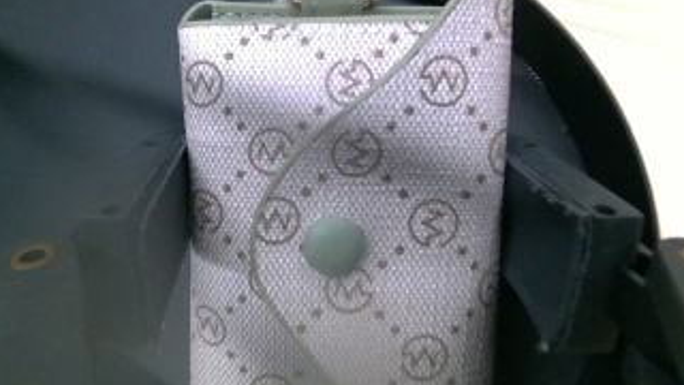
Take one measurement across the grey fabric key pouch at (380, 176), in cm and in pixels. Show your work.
Actual size ≈ 5.5 cm
Edge pixels: (193, 176), (501, 176)
Apparent size = 501 - 193 = 308 px
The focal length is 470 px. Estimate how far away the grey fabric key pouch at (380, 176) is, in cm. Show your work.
Distance = focal length · actual size / apparent size = 470 · 5.5 / 308 = 8.4 cm
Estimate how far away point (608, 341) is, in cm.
6.9
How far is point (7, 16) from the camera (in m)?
0.180
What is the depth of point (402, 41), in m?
0.076
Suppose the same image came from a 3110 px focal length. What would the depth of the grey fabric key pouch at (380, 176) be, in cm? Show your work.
Distance = focal length · actual size / apparent size = 3110 · 5.5 / 308 = 55.5 cm
